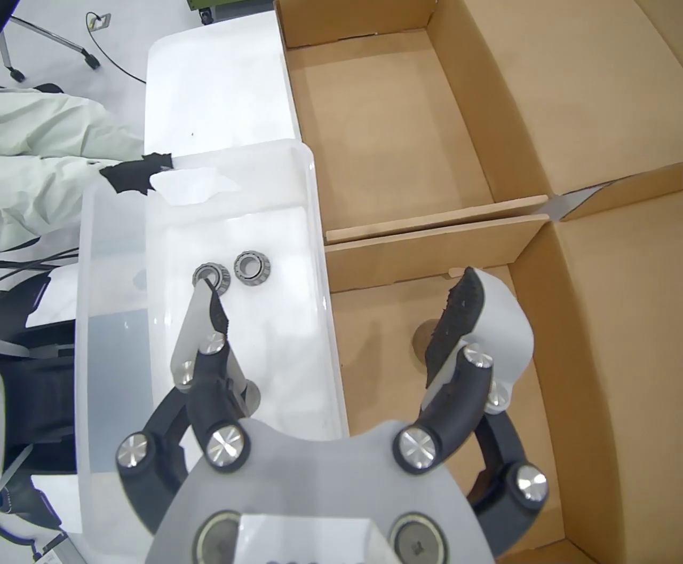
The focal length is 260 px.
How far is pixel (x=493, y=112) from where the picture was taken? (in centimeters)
approximately 25.8 centimeters
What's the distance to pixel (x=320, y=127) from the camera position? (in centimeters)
approximately 31.3 centimeters
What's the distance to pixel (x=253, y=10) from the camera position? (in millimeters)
approximately 1187 millimeters
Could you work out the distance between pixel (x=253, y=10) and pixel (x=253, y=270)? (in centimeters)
approximately 161.6 centimeters
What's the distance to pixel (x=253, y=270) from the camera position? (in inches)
approximately 11.1 inches
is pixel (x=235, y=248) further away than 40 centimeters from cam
no
